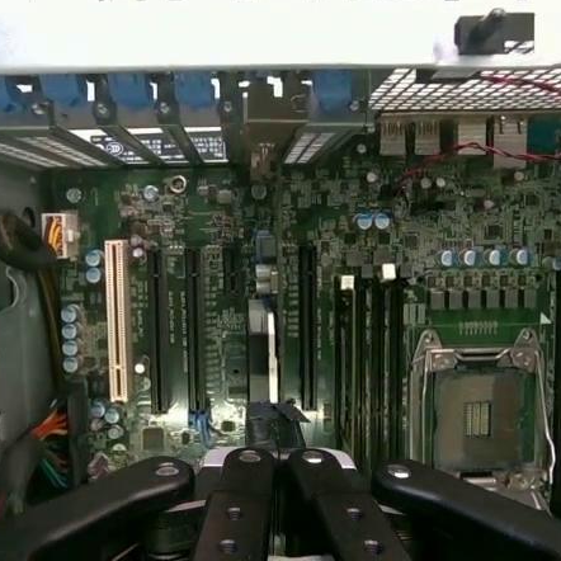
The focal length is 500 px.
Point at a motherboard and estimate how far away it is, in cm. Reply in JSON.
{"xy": [347, 288], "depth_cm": 25.4}
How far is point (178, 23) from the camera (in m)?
0.119
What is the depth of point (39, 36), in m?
0.118
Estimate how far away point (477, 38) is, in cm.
12.0
